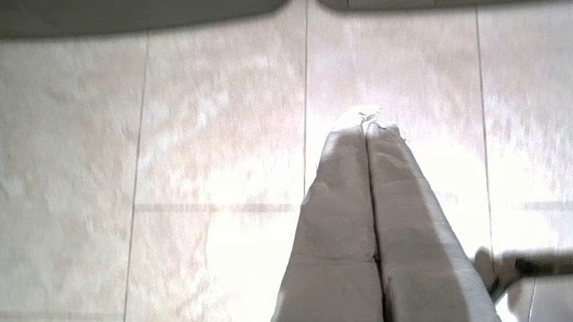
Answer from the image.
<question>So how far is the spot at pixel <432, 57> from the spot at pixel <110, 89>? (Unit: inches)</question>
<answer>26.6</answer>
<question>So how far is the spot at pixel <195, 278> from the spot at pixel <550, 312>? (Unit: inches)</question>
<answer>24.1</answer>
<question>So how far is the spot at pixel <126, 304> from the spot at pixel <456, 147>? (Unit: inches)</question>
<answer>27.7</answer>
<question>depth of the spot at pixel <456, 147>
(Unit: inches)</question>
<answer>32.8</answer>
